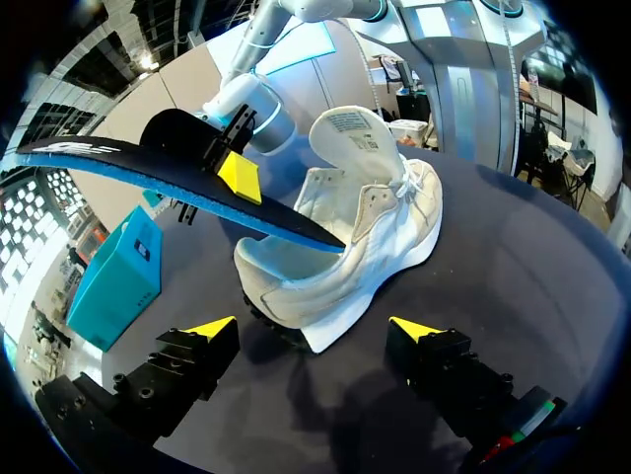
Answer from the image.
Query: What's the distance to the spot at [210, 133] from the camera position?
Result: about 168 millimetres
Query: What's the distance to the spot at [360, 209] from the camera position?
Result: about 152 millimetres
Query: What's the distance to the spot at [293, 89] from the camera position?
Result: about 1775 millimetres
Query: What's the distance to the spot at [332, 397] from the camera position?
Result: about 152 millimetres
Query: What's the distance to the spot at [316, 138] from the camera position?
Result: about 167 millimetres
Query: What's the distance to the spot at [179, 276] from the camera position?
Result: about 370 millimetres
